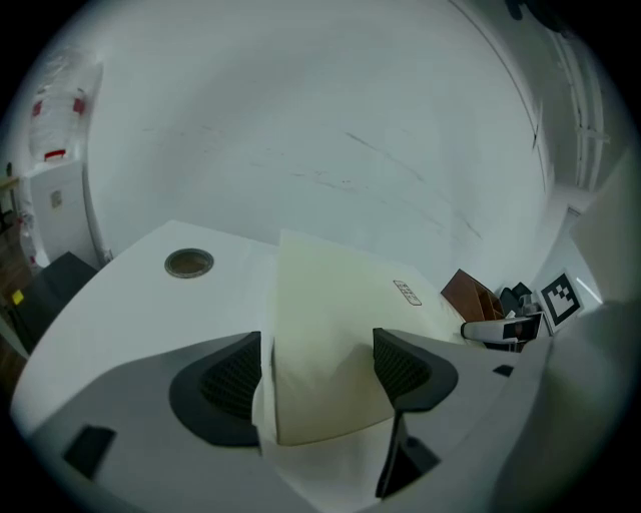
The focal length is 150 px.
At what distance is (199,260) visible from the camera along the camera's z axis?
19.1 centimetres

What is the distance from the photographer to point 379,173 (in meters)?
0.438

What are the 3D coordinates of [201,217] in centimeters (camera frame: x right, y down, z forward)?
(-39.8, -13.0, 42.3)

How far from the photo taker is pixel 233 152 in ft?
1.142

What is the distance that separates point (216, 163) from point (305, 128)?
27.8 centimetres

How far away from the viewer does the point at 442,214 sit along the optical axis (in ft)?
1.781

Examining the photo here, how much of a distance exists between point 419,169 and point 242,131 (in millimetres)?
581

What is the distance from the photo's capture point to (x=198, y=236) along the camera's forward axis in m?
0.233

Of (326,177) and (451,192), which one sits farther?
(451,192)

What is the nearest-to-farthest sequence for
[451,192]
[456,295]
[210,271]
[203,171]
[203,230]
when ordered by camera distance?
[210,271] → [203,230] → [456,295] → [203,171] → [451,192]

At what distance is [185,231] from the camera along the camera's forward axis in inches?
8.87

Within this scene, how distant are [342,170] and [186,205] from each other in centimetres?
52.0

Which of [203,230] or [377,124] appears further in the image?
[377,124]

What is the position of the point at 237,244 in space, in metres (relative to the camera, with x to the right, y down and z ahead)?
(-0.158, -0.023, 0.268)

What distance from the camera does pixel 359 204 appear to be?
0.484 m

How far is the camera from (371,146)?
0.391 meters

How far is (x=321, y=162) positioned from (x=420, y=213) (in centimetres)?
42.8
